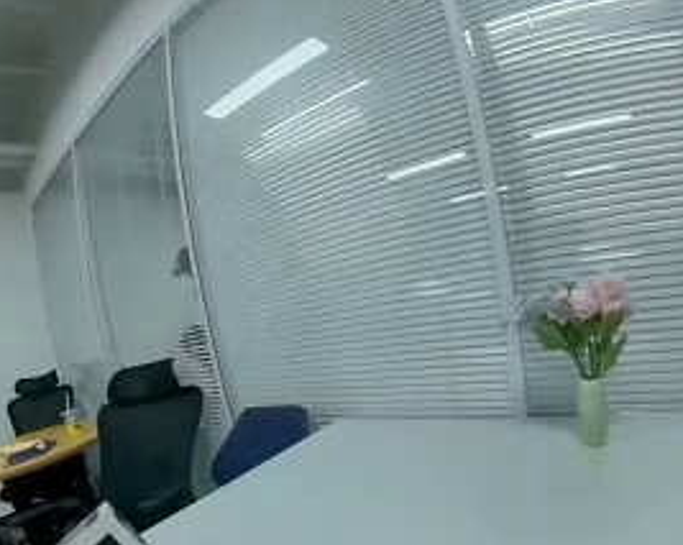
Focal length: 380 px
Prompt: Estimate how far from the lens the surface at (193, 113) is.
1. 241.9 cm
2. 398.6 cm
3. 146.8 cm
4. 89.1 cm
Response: 3

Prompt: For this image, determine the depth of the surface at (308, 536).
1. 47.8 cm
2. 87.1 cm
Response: 1

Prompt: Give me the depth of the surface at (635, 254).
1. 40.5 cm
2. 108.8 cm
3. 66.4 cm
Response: 3

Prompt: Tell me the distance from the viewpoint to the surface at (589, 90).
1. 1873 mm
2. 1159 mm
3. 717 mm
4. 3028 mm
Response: 3

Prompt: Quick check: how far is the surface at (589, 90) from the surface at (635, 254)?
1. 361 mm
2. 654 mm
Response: 1

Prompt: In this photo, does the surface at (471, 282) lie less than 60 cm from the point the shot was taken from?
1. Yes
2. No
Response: 2

